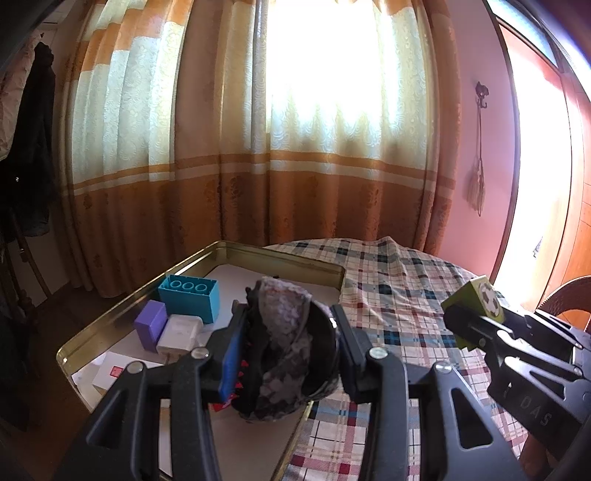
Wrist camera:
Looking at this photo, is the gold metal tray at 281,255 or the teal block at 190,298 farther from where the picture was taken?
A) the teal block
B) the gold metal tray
B) the gold metal tray

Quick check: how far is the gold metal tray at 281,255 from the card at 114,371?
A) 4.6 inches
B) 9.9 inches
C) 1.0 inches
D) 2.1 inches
B) 9.9 inches

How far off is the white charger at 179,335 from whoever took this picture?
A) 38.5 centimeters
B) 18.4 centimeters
B) 18.4 centimeters

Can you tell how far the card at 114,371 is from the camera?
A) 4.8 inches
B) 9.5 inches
A) 4.8 inches

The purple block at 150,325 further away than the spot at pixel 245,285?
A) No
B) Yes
A) No

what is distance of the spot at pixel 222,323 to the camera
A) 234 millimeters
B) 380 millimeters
A) 234 millimeters

